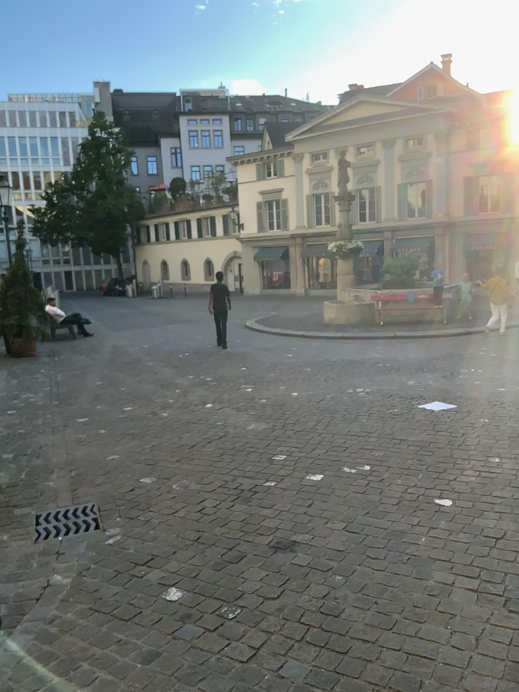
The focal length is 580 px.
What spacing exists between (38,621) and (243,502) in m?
1.43

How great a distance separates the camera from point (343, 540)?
2.93m

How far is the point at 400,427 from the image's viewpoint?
4934 mm

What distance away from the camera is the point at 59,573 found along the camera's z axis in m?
2.76

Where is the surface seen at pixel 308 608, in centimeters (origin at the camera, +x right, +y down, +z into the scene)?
(20, 110, 235)

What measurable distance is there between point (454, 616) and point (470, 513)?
1028mm

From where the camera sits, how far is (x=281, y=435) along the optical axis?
493 centimetres

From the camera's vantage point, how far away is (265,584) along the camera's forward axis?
2549 mm

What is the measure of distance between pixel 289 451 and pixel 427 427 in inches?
49.3

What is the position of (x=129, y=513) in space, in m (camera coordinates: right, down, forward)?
(-0.77, 1.04, 3.45)

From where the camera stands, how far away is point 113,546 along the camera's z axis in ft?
9.94

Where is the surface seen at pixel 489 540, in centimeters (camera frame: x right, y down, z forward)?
(114, 100, 287)

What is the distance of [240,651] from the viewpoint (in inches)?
82.6

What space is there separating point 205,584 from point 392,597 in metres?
0.81

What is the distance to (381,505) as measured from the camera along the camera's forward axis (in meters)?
3.36

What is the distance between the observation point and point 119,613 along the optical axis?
2375 mm
